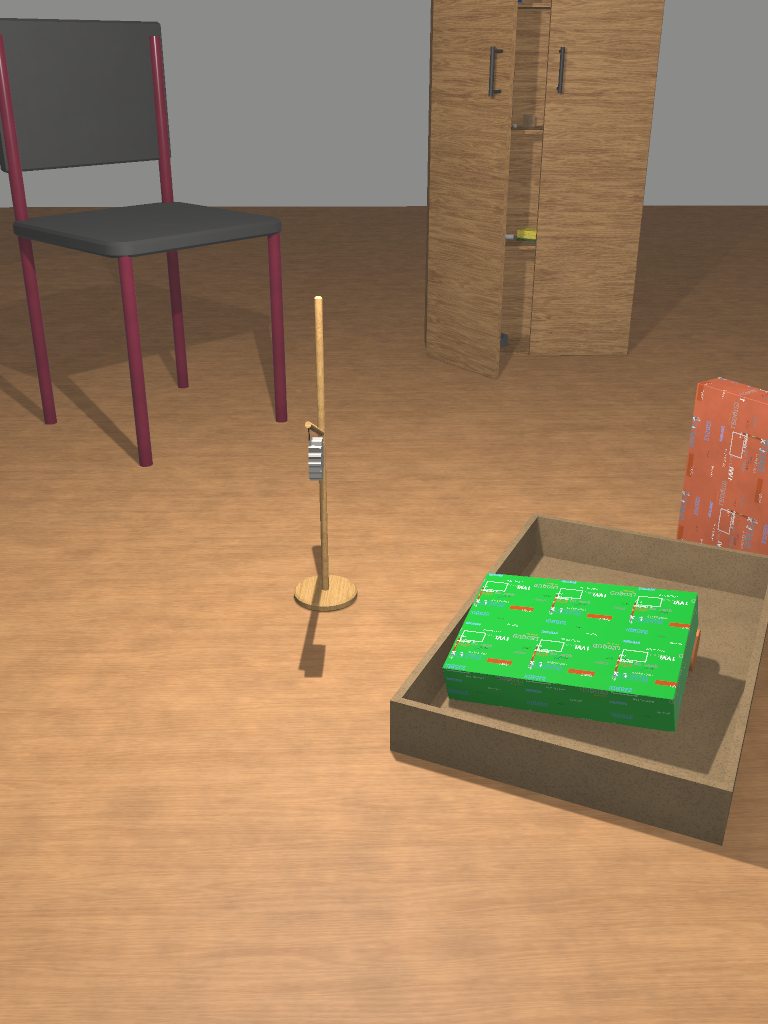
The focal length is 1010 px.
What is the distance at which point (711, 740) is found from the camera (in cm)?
127.1

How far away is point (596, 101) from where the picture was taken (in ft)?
8.516

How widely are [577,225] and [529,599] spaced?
1.632 m

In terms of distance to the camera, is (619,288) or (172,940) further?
(619,288)

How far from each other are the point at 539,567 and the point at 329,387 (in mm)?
1078

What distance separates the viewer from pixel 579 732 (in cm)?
128.6

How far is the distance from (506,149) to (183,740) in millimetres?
1726

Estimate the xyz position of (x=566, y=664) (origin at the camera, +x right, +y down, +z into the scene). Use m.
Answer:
(0.232, 0.194, 1.281)

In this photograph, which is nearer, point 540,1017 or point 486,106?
point 540,1017

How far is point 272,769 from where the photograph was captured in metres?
1.223

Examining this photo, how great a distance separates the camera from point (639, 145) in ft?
8.676

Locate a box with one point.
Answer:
[576,650]

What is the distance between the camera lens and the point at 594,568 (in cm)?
169.2

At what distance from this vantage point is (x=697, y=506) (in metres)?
1.697

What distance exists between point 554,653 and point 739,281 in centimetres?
294.6

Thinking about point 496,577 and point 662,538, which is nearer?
point 496,577

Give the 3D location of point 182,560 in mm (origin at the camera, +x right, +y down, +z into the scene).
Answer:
(-344, 83, 1722)

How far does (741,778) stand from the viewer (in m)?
1.210
